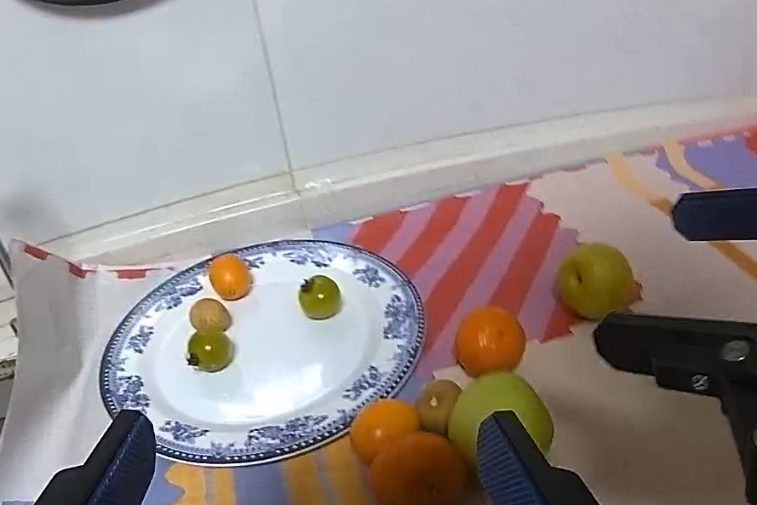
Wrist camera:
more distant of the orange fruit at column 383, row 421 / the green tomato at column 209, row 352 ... the green tomato
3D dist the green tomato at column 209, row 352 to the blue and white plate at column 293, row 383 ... 5.6 centimetres
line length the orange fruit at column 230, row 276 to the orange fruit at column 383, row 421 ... 18.7 centimetres
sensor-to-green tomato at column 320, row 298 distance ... 34.5 centimetres
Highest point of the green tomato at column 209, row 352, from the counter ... 2.5 centimetres
